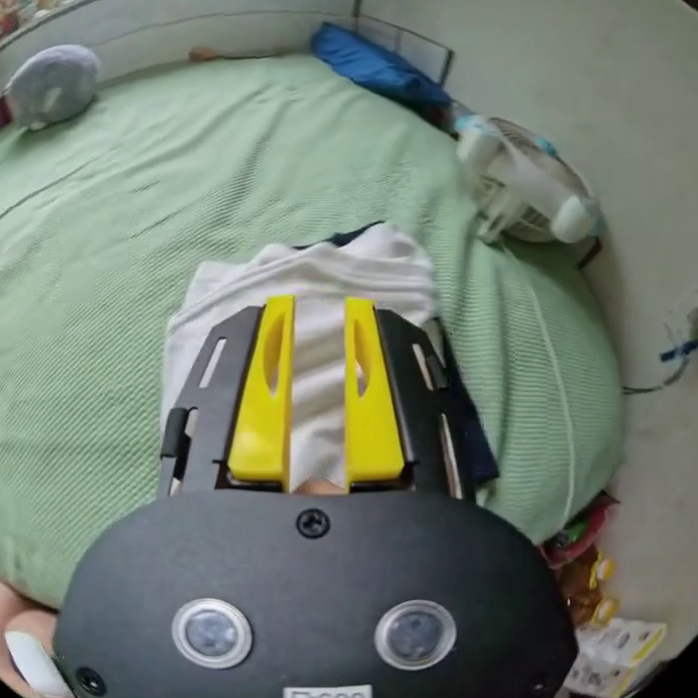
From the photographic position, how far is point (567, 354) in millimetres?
368

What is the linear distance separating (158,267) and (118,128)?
63.8 cm

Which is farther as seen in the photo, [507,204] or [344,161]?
[344,161]

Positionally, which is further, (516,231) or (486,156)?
(516,231)

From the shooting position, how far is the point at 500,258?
42.3 cm

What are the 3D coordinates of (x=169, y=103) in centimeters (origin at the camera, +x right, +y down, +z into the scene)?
(-53.1, -71.5, 51.7)

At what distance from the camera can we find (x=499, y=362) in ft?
1.10

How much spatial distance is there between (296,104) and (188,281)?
1.967ft

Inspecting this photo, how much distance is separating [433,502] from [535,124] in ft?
2.82

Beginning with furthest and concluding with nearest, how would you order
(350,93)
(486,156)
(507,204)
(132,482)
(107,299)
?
(350,93)
(507,204)
(486,156)
(107,299)
(132,482)

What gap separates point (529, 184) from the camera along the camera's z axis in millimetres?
321

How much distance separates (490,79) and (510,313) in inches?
28.49

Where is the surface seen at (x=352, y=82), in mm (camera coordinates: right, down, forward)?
(30, -864, 660)

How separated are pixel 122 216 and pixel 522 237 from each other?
709 millimetres

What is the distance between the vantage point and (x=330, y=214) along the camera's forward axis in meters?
0.40

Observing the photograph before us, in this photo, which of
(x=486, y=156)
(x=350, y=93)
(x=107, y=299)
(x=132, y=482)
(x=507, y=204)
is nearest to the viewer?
(x=132, y=482)

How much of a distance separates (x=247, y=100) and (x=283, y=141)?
287 millimetres

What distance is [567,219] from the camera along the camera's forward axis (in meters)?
0.31

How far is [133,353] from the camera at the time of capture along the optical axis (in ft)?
0.89

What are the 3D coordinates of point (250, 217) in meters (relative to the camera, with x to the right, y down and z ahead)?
(-0.151, -0.199, 0.382)

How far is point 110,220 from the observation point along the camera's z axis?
33.2 centimetres

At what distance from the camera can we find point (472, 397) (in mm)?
314
